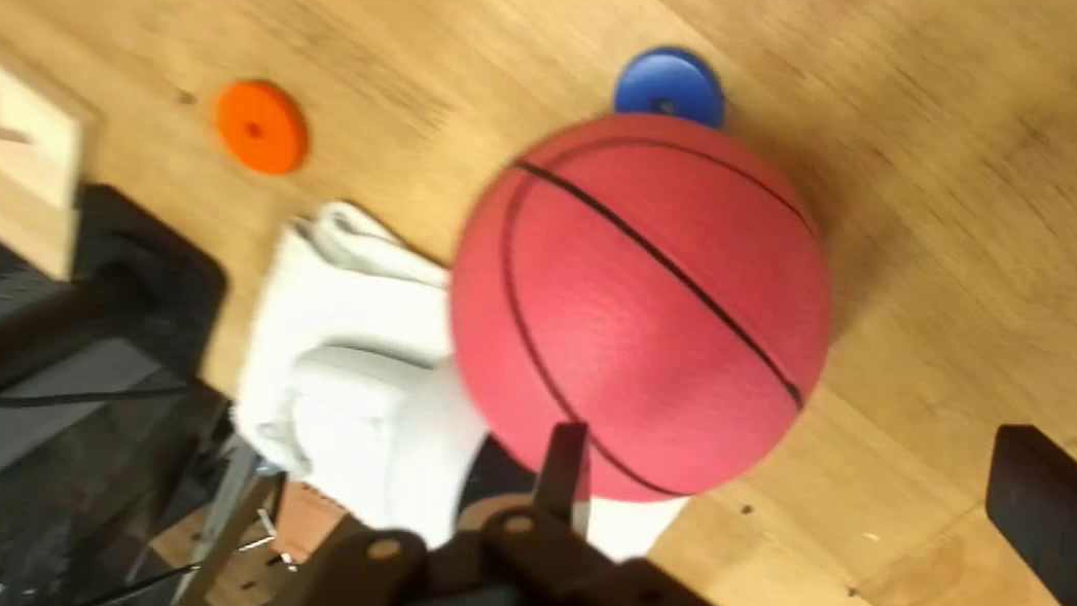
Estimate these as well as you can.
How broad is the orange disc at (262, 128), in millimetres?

About 39 mm.

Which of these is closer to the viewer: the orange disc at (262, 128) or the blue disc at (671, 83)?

The blue disc is closest.

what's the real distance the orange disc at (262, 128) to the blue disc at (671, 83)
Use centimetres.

16.6 cm or so.

